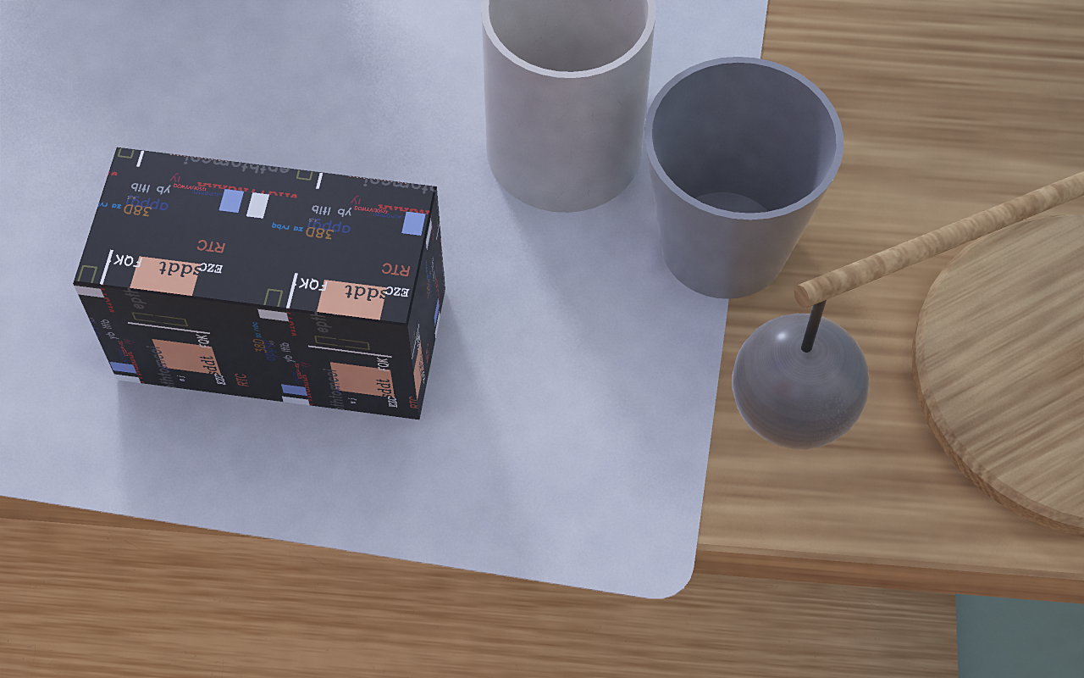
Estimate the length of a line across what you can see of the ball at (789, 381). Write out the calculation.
Real span ≈ 4.2 cm
Edges: (732, 381), (869, 381)
Apparent span = 869 - 732 = 137 px
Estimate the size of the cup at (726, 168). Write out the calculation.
Real span ≈ 9.8 cm
Edges: (669, 269), (785, 66)
Apparent span = √((785 - 669)² + (269 - 66)²) = 234 px
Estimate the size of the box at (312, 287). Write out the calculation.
Real span ≈ 14.6 cm
Edges: (81, 257), (441, 305)
Apparent span = √((441 - 81)² + (305 - 257)²) = 363 px
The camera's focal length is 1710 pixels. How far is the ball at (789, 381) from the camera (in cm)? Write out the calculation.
Depth = focal length × real span / apparent span = 1710 × 4.2 / 137 = 52.4 cm
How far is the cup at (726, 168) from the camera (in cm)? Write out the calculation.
Depth = focal length × real span / apparent span = 1710 × 9.8 / 234 = 71.6 cm
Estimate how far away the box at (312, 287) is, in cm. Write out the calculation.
Depth = focal length × real span / apparent span = 1710 × 14.6 / 363 = 68.8 cm
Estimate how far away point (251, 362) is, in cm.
68.2
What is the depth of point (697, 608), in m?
1.53
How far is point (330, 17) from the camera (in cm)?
81.0
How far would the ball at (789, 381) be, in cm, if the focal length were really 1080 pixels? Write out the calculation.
Depth = focal length × real span / apparent span = 1080 × 4.2 / 137 = 33.1 cm
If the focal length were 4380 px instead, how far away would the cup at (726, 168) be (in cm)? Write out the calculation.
Depth = focal length × real span / apparent span = 4380 × 9.8 / 234 = 183.4 cm
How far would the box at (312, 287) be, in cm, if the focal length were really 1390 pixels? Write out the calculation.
Depth = focal length × real span / apparent span = 1390 × 14.6 / 363 = 55.9 cm
